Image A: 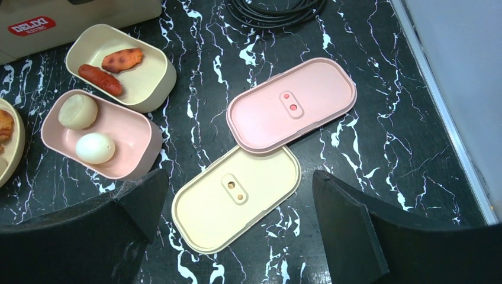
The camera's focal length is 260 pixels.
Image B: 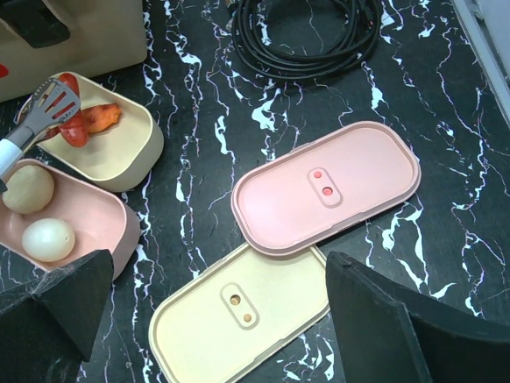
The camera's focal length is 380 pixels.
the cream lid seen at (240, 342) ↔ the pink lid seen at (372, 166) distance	8.5 inches
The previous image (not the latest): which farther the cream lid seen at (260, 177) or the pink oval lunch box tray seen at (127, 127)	the pink oval lunch box tray
